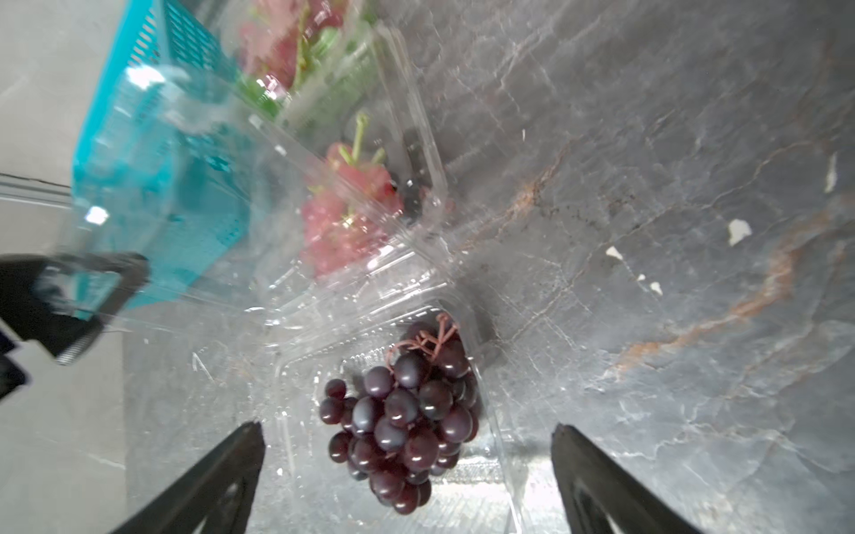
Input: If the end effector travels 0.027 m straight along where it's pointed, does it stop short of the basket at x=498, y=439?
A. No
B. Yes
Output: B. Yes
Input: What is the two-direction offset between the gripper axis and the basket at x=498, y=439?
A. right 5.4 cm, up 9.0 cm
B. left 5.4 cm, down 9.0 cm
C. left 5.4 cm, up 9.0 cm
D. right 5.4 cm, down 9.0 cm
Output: D. right 5.4 cm, down 9.0 cm
